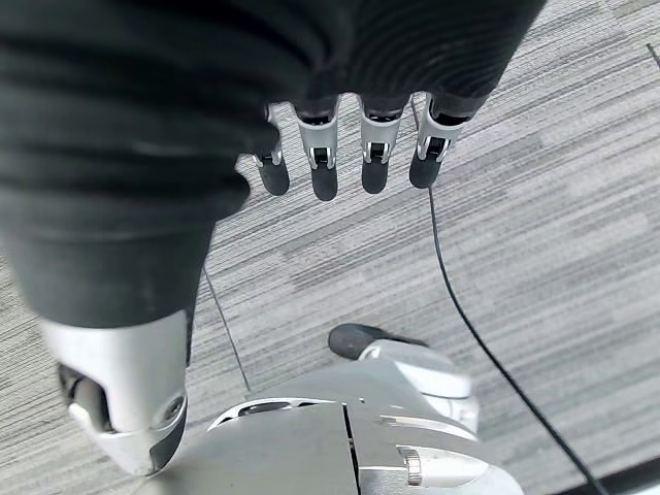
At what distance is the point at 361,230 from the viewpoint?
635 mm

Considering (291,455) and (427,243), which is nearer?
(291,455)

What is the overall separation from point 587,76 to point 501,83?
0.512 ft

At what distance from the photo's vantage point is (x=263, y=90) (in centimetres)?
5.9

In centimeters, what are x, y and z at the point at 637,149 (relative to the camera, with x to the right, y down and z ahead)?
(59.4, -20.9, 58.4)

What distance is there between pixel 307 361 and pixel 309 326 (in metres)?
0.07

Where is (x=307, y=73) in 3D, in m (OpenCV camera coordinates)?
(-0.001, -0.037, 0.064)

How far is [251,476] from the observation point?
3.42 inches

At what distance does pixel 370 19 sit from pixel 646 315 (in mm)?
785

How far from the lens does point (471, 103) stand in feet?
0.33

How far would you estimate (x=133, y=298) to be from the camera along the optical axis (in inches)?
2.46

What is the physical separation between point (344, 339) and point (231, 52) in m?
0.59

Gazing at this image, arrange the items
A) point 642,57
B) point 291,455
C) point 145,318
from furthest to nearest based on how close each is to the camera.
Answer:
point 642,57
point 291,455
point 145,318

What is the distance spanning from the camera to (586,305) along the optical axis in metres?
0.58

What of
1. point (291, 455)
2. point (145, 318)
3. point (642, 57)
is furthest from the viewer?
point (642, 57)

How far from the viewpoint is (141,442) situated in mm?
77

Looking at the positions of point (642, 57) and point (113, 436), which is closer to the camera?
point (113, 436)

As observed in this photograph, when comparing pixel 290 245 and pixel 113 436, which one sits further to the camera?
pixel 290 245

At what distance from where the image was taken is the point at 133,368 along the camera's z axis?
6.8cm

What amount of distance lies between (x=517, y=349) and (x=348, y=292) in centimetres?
32.3

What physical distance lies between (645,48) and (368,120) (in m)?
0.82

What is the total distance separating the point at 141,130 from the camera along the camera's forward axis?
0.163 feet

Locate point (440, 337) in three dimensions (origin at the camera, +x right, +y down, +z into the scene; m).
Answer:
(0.240, 0.140, 0.610)
